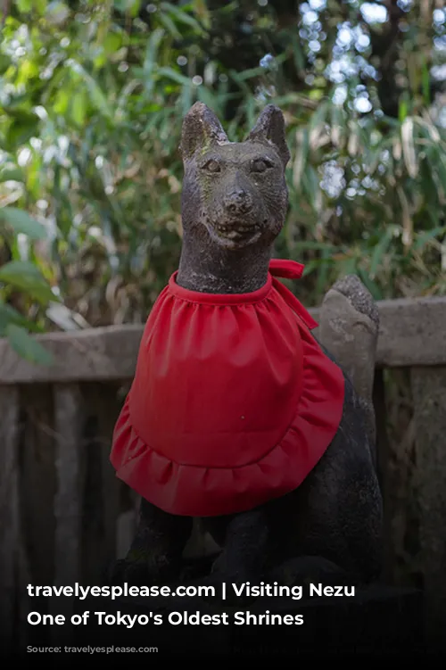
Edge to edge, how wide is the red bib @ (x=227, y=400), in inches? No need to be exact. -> 10 in
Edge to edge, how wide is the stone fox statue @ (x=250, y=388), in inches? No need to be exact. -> 12 in
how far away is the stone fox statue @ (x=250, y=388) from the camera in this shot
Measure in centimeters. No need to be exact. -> 150 cm
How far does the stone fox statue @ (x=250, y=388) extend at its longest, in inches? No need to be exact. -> 24 in
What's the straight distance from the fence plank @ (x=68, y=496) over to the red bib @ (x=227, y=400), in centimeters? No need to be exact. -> 64 cm
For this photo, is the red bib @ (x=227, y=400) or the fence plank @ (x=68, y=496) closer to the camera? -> the red bib
